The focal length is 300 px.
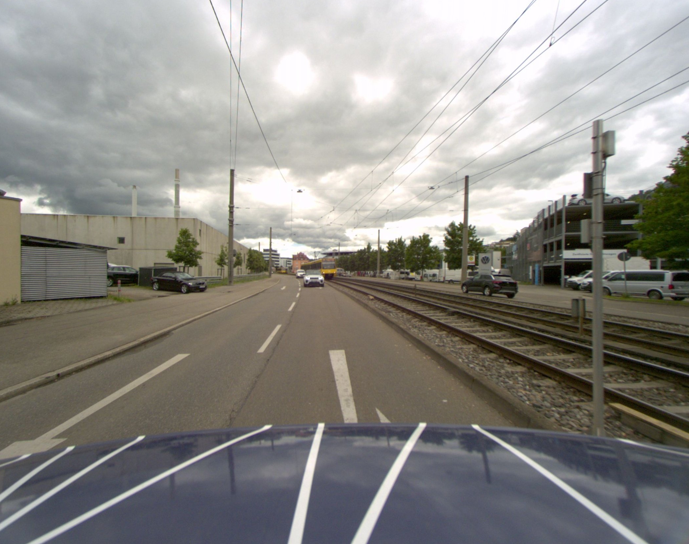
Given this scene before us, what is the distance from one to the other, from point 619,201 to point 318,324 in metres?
36.5

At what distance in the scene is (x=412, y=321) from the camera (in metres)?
9.78

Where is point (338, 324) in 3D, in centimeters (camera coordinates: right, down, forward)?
(-21, 158, 902)

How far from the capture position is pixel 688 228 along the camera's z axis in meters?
17.0

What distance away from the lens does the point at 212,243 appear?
1566 inches

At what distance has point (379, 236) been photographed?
6941 cm

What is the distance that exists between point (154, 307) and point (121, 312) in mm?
1783

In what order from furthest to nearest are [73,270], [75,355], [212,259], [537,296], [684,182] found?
[212,259] > [537,296] > [684,182] > [73,270] > [75,355]

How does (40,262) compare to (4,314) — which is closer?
(4,314)

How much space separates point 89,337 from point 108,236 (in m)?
31.7

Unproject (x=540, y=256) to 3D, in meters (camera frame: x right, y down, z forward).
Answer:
(25.25, -1.99, 41.10)

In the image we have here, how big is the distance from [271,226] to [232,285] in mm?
39009

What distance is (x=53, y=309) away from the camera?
10138 mm

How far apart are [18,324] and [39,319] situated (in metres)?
0.83

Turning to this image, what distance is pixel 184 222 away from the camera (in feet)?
107

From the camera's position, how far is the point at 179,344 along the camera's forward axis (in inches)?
280

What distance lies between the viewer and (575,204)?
32.3 meters

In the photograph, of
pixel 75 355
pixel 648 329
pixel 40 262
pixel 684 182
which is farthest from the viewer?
pixel 684 182

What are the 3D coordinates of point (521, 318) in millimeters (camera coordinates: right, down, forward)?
(5496, 1465, 9843)

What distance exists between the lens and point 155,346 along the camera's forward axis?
698 cm

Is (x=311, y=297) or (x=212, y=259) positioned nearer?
(x=311, y=297)

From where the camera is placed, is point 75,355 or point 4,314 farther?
point 4,314

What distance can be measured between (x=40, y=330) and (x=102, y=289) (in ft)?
18.8
